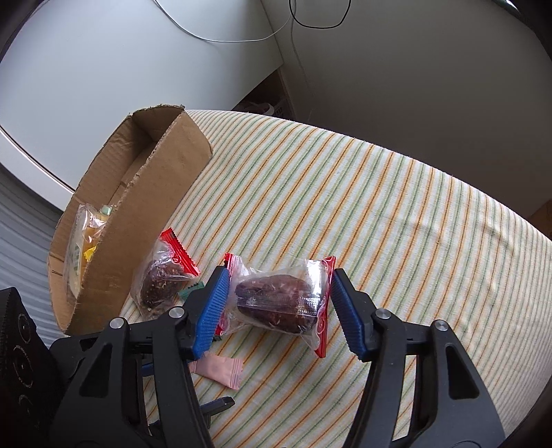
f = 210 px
Range to the surface at <451, 225>? (in metres) Round it. Return JSON.
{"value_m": 0.11}
Range to the surface at <240, 189>? (in metres) Round it. Return JSON.
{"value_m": 0.18}
Range to the surface at <286, 309>? (in metres) Round it. Return JSON.
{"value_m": 0.09}
Range to the surface at <180, 78>? (in metres) Round it. Return JSON.
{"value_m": 0.33}
Range to the surface at <147, 142>? (in metres) Round it. Return JSON.
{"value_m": 0.27}
